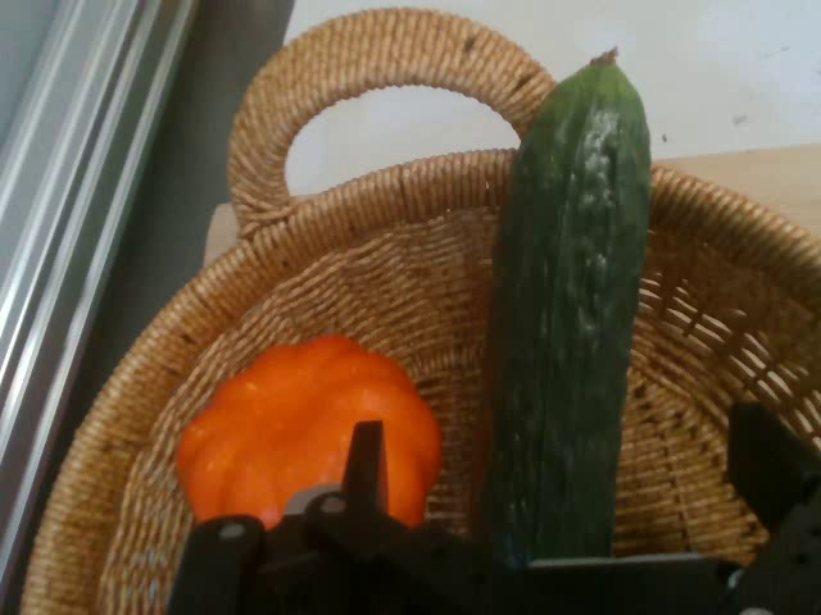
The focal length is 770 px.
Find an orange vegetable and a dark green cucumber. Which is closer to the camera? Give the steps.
Orange vegetable: pixel (270, 441), depth ≈ 22.4 cm
Dark green cucumber: pixel (568, 256), depth ≈ 19.1 cm
Compare the depths: 19.1 < 22.4
Answer: dark green cucumber
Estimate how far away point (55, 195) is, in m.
0.461
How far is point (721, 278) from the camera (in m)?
0.230
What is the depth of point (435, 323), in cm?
28.3
